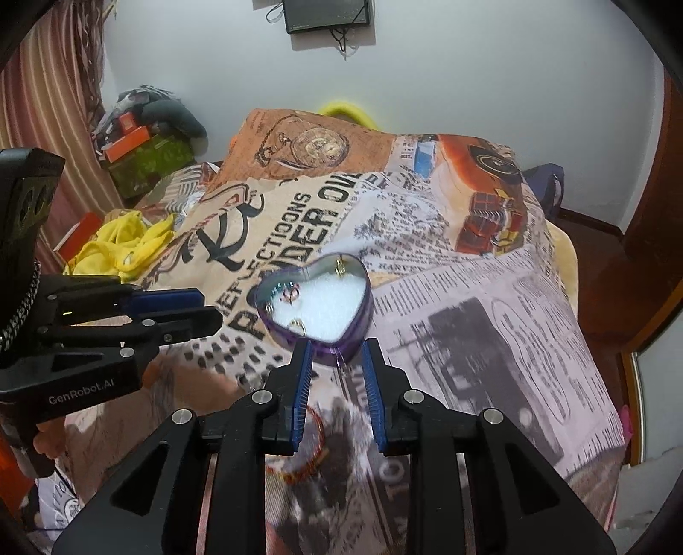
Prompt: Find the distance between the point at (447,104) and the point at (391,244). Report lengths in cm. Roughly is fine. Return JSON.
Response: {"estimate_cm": 121}

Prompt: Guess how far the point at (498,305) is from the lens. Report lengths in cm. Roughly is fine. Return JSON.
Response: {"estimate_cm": 21}

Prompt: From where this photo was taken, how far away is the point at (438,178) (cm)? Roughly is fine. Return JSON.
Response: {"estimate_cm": 48}

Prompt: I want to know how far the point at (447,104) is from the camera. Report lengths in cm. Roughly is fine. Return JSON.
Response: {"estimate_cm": 100}

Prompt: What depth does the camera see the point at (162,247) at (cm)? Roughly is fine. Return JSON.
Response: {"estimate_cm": 48}

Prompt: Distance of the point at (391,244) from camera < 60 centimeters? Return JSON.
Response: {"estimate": true}

